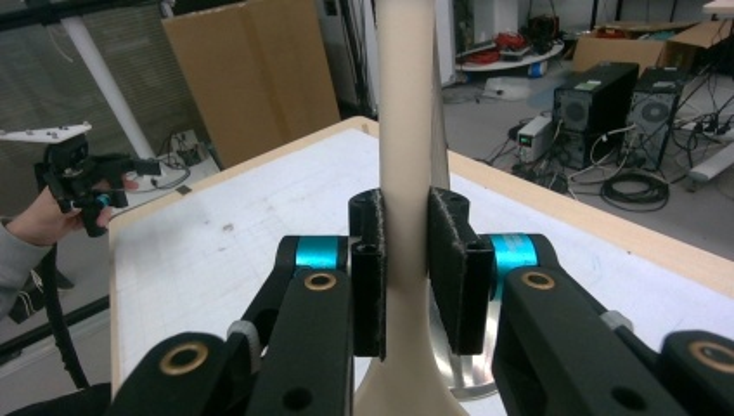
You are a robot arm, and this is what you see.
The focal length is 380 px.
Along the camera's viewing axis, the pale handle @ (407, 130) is 0.10 metres out.
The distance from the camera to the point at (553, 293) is 0.06 metres.
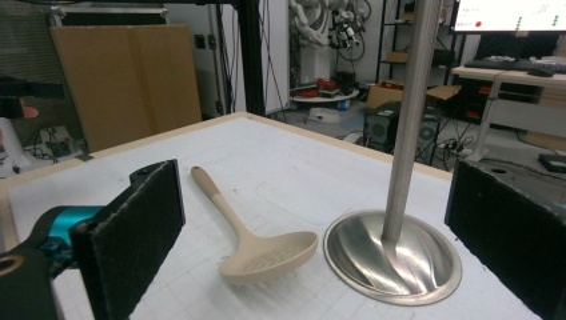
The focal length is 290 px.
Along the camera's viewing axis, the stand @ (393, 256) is 0.31 metres out.
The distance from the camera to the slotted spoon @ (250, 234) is 0.35 metres.
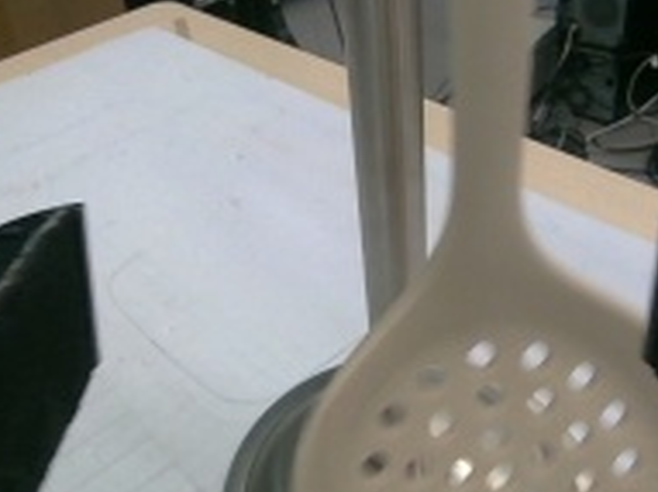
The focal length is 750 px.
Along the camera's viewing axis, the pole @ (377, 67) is 0.18 metres out.
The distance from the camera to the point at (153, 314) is 0.40 metres.
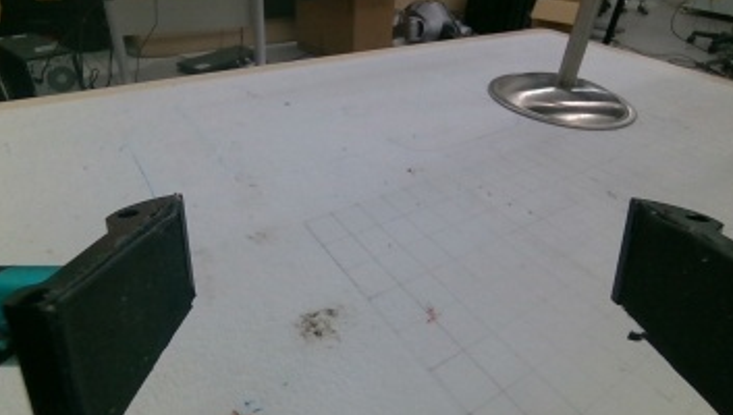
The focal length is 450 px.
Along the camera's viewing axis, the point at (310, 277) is 0.24 metres out.
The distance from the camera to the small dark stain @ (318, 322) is 0.22 metres.
